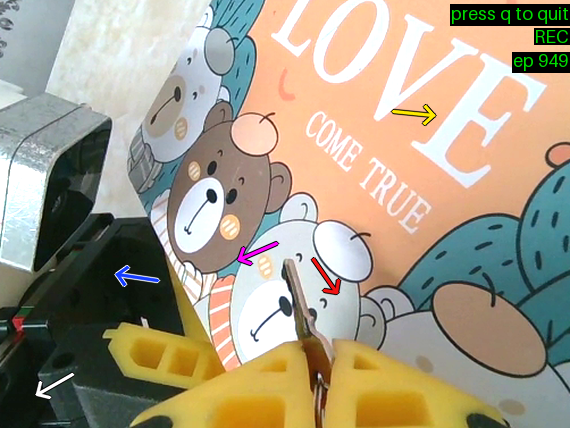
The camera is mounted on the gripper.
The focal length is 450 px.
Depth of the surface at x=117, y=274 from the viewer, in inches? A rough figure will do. 7 inches
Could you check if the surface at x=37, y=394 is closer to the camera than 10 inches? Yes
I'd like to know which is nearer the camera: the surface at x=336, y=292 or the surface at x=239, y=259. The surface at x=336, y=292
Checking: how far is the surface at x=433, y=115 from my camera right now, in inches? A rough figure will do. 4 inches
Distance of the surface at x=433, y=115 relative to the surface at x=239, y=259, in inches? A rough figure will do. 3 inches
